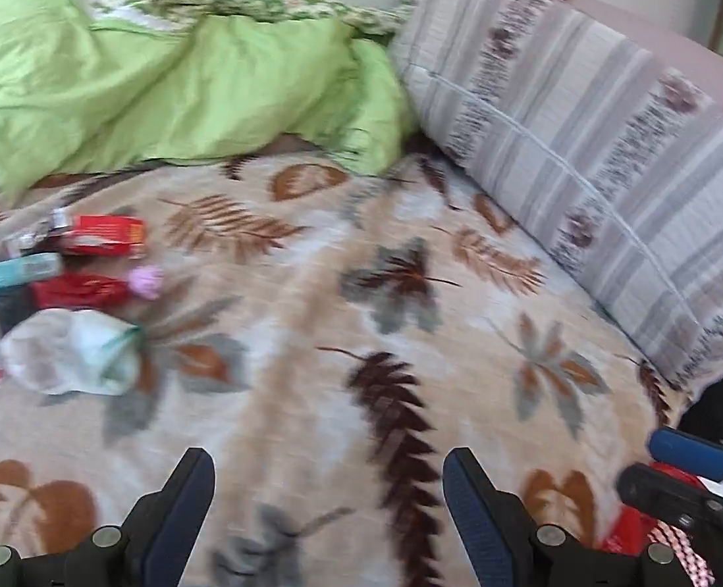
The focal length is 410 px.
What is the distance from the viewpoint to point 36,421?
0.625ft

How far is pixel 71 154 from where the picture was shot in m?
0.42

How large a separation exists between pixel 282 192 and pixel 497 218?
0.36m

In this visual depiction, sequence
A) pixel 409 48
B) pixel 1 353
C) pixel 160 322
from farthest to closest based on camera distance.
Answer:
pixel 409 48
pixel 160 322
pixel 1 353

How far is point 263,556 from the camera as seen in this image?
175 millimetres

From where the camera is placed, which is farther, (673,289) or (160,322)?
(673,289)

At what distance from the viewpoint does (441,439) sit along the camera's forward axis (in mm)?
269

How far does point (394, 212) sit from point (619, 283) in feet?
1.07

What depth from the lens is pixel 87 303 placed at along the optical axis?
0.827 ft

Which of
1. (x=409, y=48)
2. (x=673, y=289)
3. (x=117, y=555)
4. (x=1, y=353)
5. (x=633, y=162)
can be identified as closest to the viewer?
(x=117, y=555)

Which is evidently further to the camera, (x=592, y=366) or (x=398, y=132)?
(x=398, y=132)

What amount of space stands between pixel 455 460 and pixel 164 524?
0.08 metres

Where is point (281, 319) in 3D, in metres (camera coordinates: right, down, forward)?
(-0.064, 0.020, 0.318)

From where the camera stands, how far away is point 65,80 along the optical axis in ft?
1.23

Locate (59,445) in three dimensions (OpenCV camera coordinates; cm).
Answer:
(-18.6, 8.8, 18.5)

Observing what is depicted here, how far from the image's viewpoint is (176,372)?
10.23 inches

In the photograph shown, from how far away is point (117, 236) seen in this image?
1.130 feet

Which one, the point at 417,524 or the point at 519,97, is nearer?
the point at 417,524

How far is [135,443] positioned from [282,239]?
26.9 centimetres

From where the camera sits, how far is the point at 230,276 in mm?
354

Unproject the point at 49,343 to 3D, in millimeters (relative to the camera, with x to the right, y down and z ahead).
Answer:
(-194, 25, 197)

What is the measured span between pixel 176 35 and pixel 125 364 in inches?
20.44

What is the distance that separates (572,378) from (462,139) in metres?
0.46
